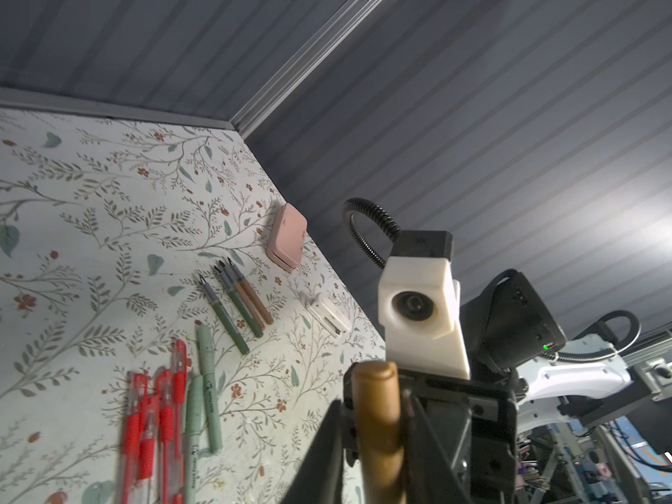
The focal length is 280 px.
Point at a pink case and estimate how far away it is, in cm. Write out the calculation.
Location: (286, 240)
Edge pixels: (271, 232), (304, 242)
Size in pixels = √((304 - 271)² + (242 - 232)²) = 34 px
Real size ≈ 7.5 cm
Depth = focal length × real size / size in pixels = 280 × 7.5 / 34 = 61.8 cm
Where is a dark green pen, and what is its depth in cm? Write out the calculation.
Location: (216, 305)
Edge pixels: (200, 278), (246, 354)
Size in pixels = √((246 - 200)² + (354 - 278)²) = 89 px
Real size ≈ 11.8 cm
Depth = focal length × real size / size in pixels = 280 × 11.8 / 89 = 37.1 cm
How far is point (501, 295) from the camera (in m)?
0.206
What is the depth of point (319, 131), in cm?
70.8
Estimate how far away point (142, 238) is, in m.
0.358
